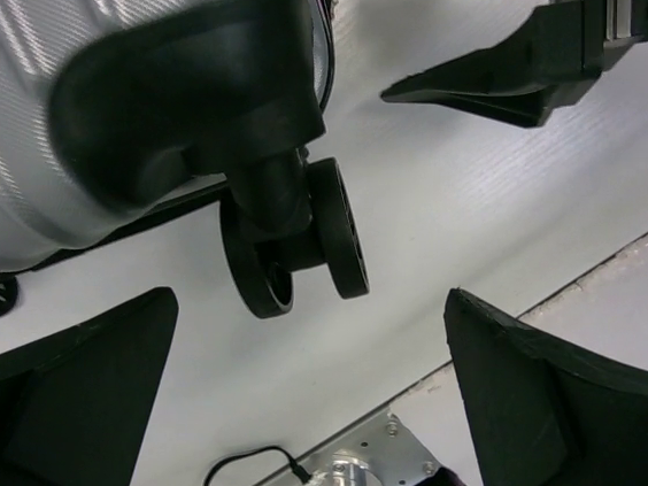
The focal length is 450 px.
> Say the depth of the spot at pixel [571, 437].
A) 7.1 cm
B) 4.6 cm
A
> So how far away from us is the caster wheel located at [294, 252] in this picture?
A) 18.2 cm
B) 10.0 cm
A
> Which object lies further away from the lens, the spot at pixel [511, 5] or the spot at pixel [178, 349]?
A) the spot at pixel [178, 349]
B) the spot at pixel [511, 5]
A
> Given 40 cm, is the spot at pixel [355, 47] nearer the camera than that?
A) No
B) Yes
B
> Work out how far the spot at pixel [562, 198] is from the camera's viewpoint.
A) 22.6 cm
B) 33.8 cm
B
> Camera-to-spot at pixel [554, 222] range?
A) 34.5 cm
B) 16.5 cm
C) 23.8 cm
D) 49.8 cm
A
